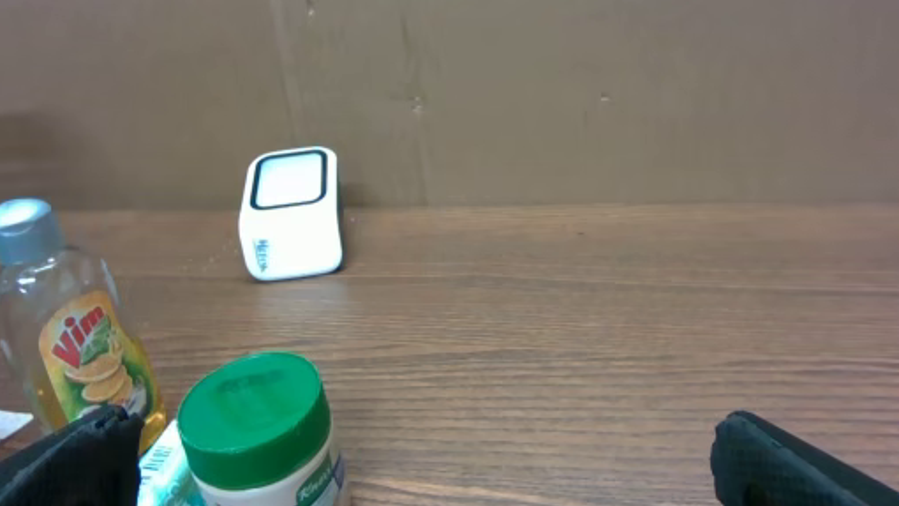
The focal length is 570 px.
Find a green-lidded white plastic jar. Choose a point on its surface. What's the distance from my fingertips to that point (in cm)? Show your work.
Where the fingertips would meet: at (439, 439), depth ≈ 9.5 cm
Green-lidded white plastic jar: at (256, 418), depth ≈ 25.1 cm
Forward = object depth - fingertip depth = 25.1 - 9.5 = 15.6 cm
Right of the fingertips ≈ -8.1 cm
Down from the fingertips ≈ 4.9 cm
Total distance = √(forward² + right² + down²) = √(15.6² + (-8.1)² + 4.9²) = 18.2 cm
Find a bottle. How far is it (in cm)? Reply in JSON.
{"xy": [76, 355], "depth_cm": 30.8}
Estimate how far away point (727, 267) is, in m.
0.479
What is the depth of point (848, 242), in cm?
49.6
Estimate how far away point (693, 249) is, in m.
0.509
